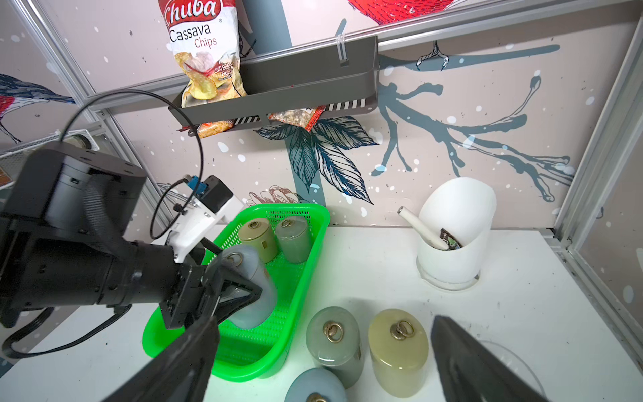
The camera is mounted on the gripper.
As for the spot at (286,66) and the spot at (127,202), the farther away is the spot at (286,66).
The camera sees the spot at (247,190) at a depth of 0.736m.
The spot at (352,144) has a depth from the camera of 0.582m.
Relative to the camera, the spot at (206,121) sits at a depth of 0.432m.
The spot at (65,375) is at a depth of 0.445m.
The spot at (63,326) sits 0.543m from the camera.
